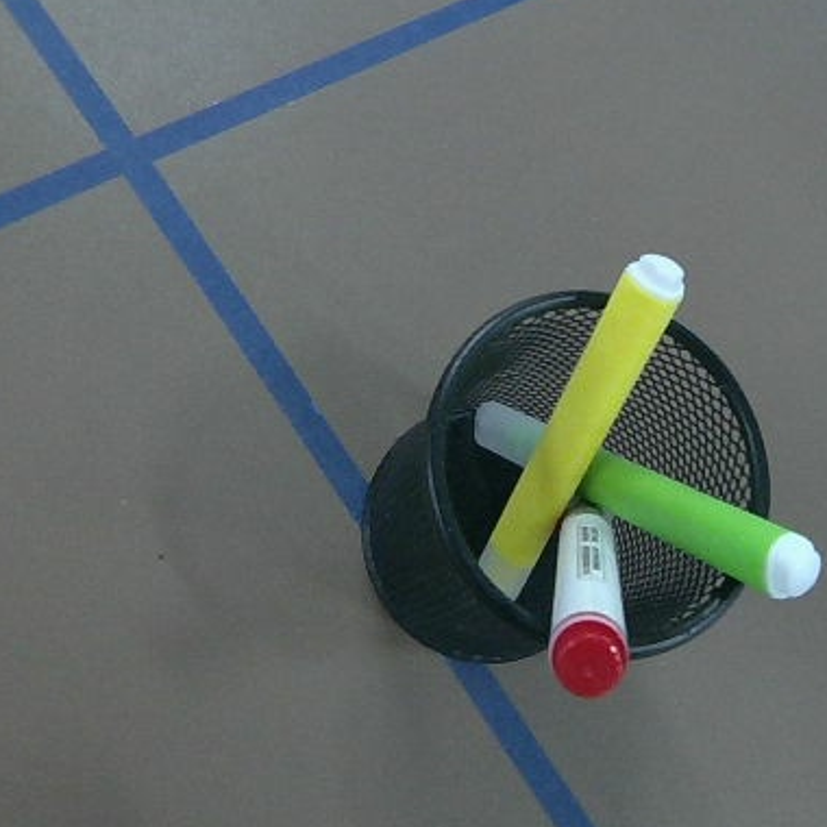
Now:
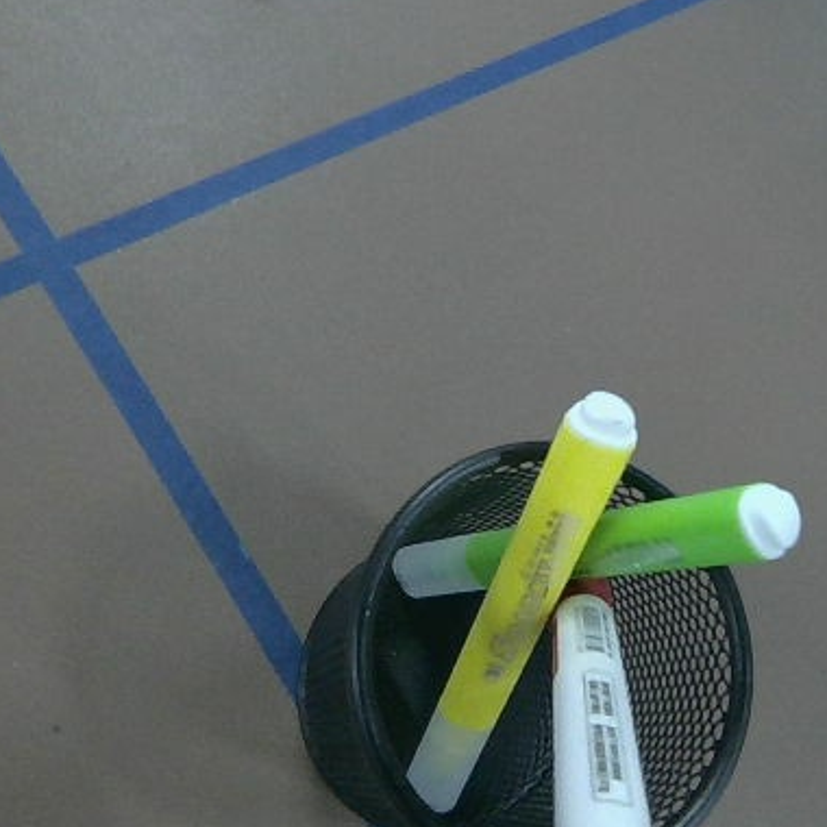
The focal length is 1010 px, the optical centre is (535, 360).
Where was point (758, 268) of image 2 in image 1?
[766, 164]
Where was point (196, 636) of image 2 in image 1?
[279, 481]
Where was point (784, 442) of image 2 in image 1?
[794, 319]
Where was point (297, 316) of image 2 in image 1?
[351, 206]
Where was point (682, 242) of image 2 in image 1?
[696, 140]
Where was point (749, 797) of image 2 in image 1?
[770, 626]
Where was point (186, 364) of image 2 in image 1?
[255, 247]
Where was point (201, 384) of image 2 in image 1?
[270, 264]
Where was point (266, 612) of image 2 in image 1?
[338, 461]
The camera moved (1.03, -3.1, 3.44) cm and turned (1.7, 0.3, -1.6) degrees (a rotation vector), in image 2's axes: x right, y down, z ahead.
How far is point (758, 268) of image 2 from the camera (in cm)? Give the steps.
Same point in image 1: (766, 164)
Lens distortion: small
With the camera's turn undone = (766, 164) rotated by (-1.7, -0.3, 1.6) degrees = (764, 202)
Disparity in y = 202 − 268 = -66 px
Pixels from centre = 202 − 360 = -158 px
Depth = (focal length × move down − pixels from centre × move ahead) / disparity = (1010 × (-3.1) − (-158) × 3.44) / (-66) = (-3131 − (-543.52)) / (-66) = -2587.48 / (-66) = 39.2 cm
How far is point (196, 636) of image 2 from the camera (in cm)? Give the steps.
Same point in image 1: (279, 481)
Lens distortion: small
With the camera's turn undone = (279, 481) rotated by (-1.7, -0.3, 1.6) degrees = (269, 504)
Disparity in y = 504 − 636 = -132 px
Pixels from centre = 504 − 360 = 144 px
Depth = (focal length × move down − pixels from centre × move ahead) / disparity = (1010 × (-3.1) − 144 × 3.44) / (-132) = (-3131 − 495.36) / (-132) = -3626.36 / (-132) = 27.5 cm
